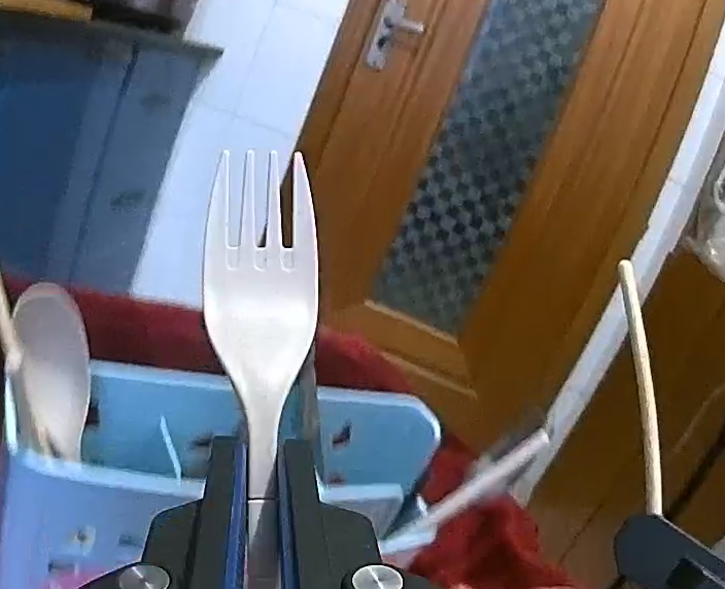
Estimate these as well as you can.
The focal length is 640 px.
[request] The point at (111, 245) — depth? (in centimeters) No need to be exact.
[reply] Approximately 139 cm.
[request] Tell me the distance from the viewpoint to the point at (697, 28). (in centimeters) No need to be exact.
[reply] The depth is 132 cm.
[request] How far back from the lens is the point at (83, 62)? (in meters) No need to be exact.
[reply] Roughly 0.93 m.
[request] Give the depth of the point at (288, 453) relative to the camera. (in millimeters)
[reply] 113 mm, roughly.
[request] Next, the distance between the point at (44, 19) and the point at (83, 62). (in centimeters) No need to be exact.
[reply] 17 cm
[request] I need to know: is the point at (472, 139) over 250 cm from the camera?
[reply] no
